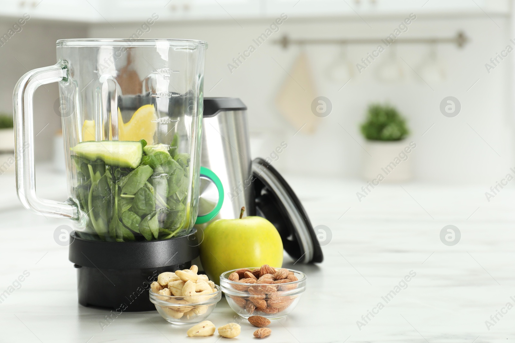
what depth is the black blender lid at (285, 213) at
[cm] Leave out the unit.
82.8
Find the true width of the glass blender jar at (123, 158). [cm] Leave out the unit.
16.1
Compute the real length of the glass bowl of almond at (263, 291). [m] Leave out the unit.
0.072
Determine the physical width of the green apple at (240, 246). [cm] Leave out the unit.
7.9
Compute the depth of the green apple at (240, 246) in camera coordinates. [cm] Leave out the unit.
74.3
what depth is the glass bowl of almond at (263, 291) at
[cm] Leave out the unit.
66.4
